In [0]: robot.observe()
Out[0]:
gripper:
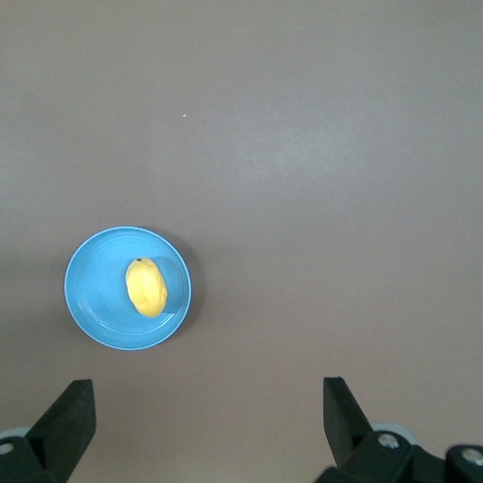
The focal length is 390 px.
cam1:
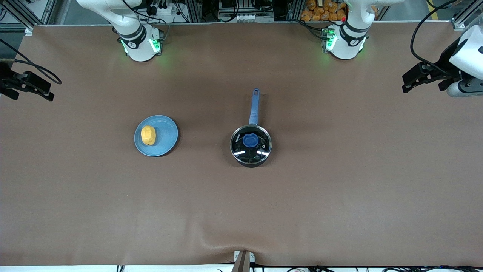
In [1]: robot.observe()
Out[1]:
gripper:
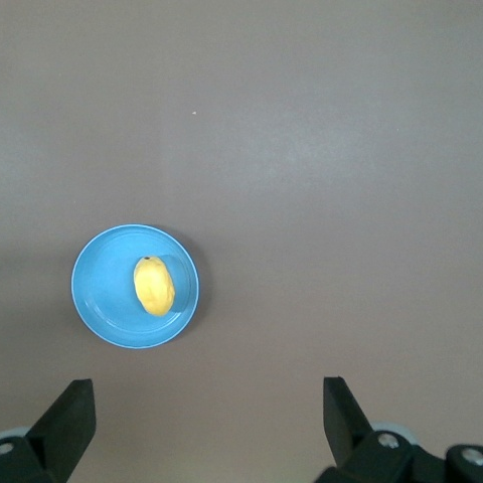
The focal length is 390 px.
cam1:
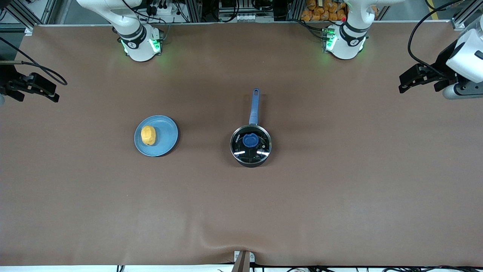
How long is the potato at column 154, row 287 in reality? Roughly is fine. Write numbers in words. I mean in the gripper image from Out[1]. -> eighty-nine millimetres
